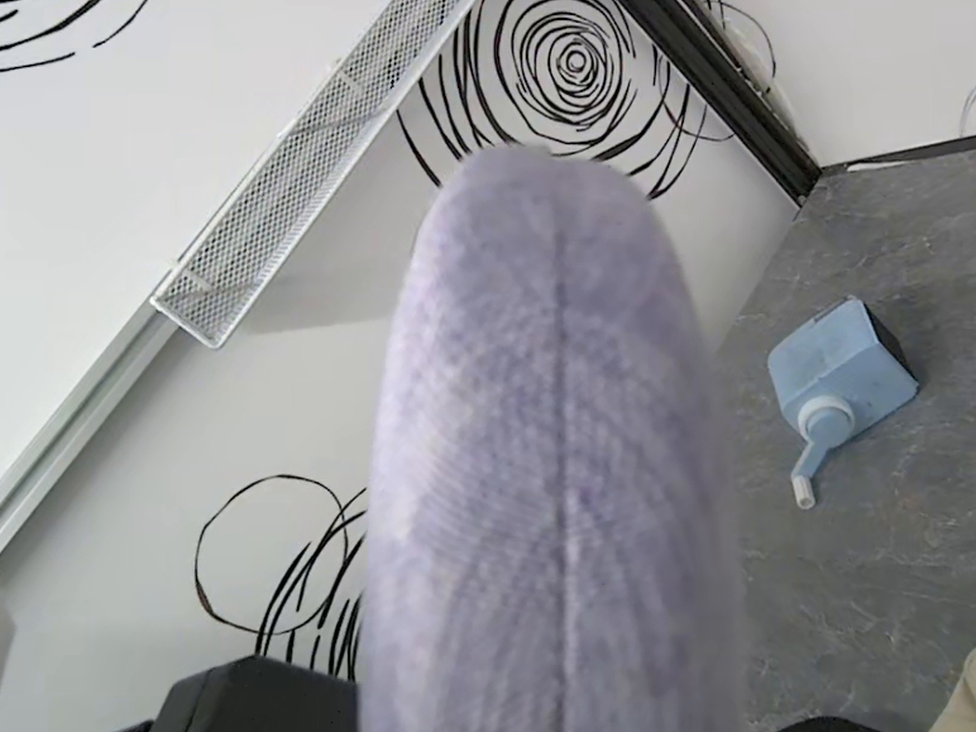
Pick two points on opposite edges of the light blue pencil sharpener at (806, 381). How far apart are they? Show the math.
Physical size ≈ 7.6 cm
Edges: (773, 351), (860, 431)
Apparent size = √((860 - 773)² + (431 - 351)²) = 118 px
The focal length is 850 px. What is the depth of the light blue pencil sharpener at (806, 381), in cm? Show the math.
Distance from the camera = focal length · physical size / apparent size = 850 · 7.6 / 118 = 54.7 cm
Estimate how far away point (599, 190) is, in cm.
7.8
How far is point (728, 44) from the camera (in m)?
0.833
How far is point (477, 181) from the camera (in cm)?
8.0
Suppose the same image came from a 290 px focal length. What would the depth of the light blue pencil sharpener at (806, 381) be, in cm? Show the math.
Distance from the camera = focal length · physical size / apparent size = 290 · 7.6 / 118 = 18.7 cm
